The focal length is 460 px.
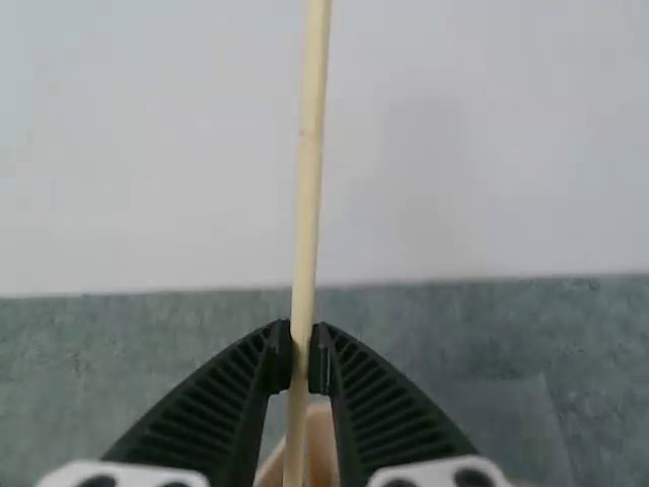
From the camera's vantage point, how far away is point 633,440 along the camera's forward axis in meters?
0.37

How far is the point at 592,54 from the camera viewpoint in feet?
1.02

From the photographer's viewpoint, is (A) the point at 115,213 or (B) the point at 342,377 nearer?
(B) the point at 342,377

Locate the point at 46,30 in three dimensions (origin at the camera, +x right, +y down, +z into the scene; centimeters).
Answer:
(-18.0, -13.2, 28.3)

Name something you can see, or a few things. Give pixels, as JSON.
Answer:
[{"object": "held chopstick", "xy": [306, 152]}]

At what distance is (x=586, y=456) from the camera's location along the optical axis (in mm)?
363

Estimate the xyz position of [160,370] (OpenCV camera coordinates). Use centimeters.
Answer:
(-15.5, 11.3, 40.8)

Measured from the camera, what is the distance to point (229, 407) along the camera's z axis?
9.1 centimetres

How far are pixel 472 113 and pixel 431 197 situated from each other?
84mm

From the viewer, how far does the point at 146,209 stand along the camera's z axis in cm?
39.5

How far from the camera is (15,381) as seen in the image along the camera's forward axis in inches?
15.68

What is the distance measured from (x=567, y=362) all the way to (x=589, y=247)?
12.1cm

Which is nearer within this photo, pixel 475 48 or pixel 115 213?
pixel 475 48

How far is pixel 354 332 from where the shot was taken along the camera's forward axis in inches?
17.17

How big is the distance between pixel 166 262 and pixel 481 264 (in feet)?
1.03

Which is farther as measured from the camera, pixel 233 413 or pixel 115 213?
pixel 115 213

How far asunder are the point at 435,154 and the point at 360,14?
126 millimetres

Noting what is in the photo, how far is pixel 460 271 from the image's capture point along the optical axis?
1.558 feet
